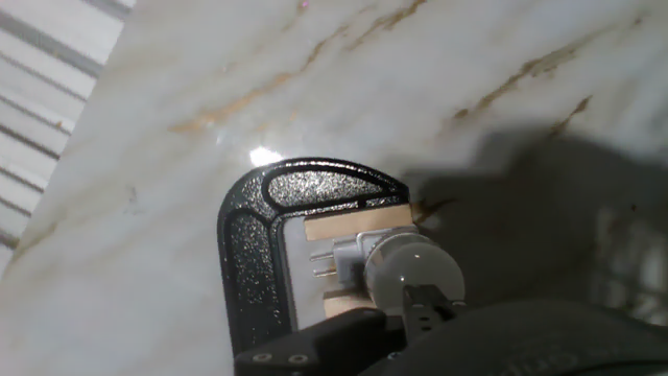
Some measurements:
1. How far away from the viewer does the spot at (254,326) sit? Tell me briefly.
About 34.1 cm.
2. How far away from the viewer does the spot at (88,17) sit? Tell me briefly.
About 34.2 cm.
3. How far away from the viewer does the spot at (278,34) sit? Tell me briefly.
About 34.5 cm.
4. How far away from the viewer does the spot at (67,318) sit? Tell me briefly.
About 34.8 cm.
